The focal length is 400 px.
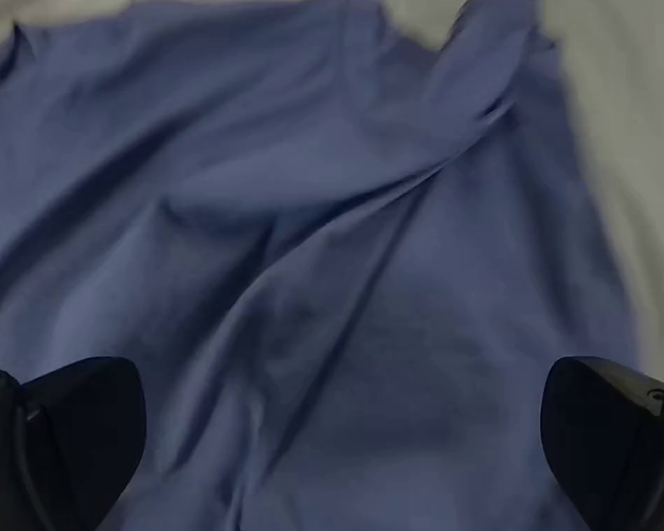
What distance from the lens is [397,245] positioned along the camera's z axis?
6.21 inches

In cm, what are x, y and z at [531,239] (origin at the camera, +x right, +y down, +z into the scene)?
(8.5, -0.8, 15.7)

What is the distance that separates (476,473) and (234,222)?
135mm

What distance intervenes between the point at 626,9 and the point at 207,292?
0.413 m

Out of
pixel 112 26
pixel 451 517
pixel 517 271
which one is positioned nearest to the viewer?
pixel 451 517

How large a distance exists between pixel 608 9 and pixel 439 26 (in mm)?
197

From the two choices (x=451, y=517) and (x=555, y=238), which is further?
(x=555, y=238)

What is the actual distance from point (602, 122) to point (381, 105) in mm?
147

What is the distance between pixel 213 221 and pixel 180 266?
0.87 inches

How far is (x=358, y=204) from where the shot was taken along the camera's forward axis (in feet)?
0.517

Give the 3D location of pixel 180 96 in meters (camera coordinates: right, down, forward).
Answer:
(-0.072, -0.076, 0.165)

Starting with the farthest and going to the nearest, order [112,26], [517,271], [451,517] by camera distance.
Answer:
[112,26], [517,271], [451,517]

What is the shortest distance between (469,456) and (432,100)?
15.5 cm

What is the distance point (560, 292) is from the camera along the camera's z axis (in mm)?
152

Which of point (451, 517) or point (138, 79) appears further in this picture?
point (138, 79)

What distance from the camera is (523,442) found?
5.52 inches

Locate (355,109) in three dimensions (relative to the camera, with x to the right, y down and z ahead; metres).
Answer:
(0.011, -0.069, 0.167)

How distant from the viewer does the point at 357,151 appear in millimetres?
158

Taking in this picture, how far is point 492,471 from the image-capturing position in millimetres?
137

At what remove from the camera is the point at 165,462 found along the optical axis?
12.7 centimetres

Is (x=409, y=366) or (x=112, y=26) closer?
(x=409, y=366)

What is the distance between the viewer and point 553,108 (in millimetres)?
192

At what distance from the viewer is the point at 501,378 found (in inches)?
5.74
